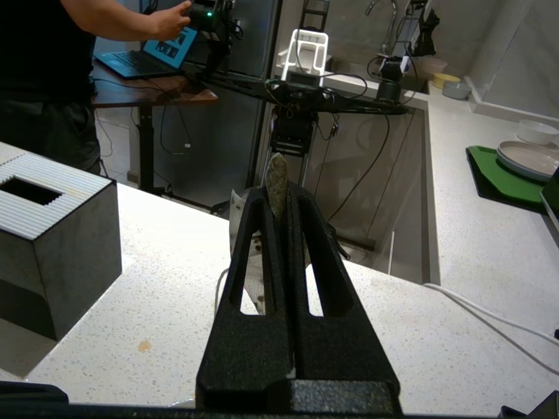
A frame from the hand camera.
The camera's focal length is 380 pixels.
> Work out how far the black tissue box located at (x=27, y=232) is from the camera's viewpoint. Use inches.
13.4 inches
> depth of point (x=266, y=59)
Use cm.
155.6 centimetres
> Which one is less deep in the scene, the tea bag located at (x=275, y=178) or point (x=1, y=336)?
The tea bag located at (x=275, y=178)
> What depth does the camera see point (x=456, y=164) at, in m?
1.018 metres
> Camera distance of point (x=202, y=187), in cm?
188.2 centimetres
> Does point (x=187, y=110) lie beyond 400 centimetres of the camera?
No
